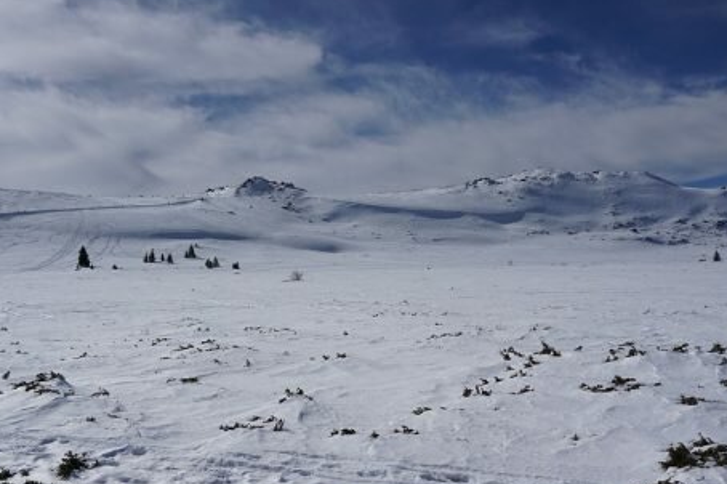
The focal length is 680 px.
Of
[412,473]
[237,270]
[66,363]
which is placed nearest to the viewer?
[412,473]

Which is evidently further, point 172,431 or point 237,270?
point 237,270

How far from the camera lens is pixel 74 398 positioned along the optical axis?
13691mm

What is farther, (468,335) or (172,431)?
(468,335)

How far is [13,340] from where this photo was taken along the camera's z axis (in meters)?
23.0

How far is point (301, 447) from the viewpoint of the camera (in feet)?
36.0

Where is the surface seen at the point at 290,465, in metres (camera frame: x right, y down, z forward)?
(-1.09, 3.36, 10.17)

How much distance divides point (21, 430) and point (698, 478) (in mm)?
10706

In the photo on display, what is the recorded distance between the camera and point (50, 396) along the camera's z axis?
1343 cm

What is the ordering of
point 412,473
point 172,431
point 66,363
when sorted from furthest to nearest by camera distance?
point 66,363 → point 172,431 → point 412,473

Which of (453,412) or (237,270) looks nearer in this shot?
(453,412)

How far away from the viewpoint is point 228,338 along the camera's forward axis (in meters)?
22.5

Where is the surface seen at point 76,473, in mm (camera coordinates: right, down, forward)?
(-4088, 3298, 9702)

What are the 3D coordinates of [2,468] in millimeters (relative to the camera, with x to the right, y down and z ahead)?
(-5264, 3310, 9970)

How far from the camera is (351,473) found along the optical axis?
9835 millimetres

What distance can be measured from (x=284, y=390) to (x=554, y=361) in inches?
254

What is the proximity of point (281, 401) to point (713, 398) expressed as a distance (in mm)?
8152

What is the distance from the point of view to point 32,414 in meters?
12.6

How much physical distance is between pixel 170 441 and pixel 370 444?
11.0 ft

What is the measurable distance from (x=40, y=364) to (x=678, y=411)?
51.7 feet

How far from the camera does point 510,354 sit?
58.6 feet

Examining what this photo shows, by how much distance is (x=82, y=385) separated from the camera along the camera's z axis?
15.5m

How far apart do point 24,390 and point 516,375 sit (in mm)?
10350
